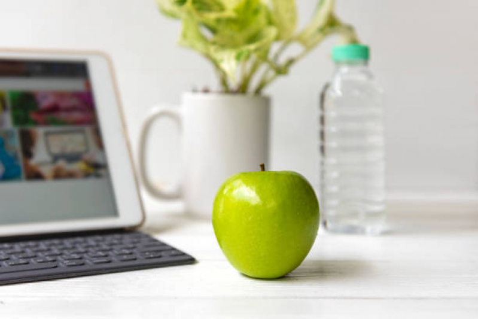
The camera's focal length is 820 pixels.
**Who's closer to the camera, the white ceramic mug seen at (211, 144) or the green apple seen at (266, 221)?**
The green apple is in front.

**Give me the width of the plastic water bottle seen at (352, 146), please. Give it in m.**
About 0.057 m, judging by the image.

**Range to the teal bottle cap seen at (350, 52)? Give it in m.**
Roughly 0.668 m from the viewpoint.

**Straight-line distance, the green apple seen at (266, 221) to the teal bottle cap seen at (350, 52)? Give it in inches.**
Close to 7.9 in.

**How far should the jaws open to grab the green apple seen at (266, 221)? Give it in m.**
0.070 m wide.

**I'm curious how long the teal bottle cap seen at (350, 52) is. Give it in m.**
It measures roughly 0.030 m.

